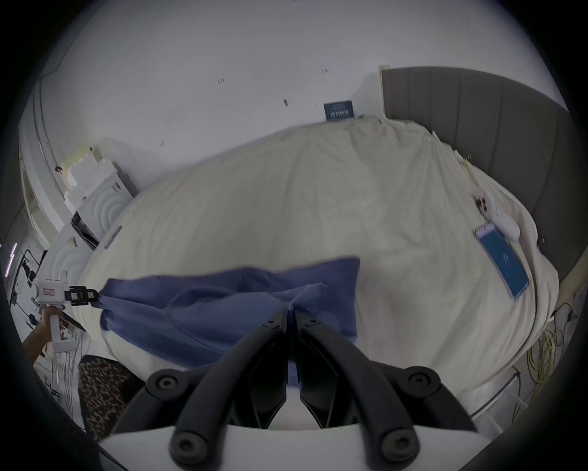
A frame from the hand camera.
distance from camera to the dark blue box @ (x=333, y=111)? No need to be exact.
About 88 centimeters

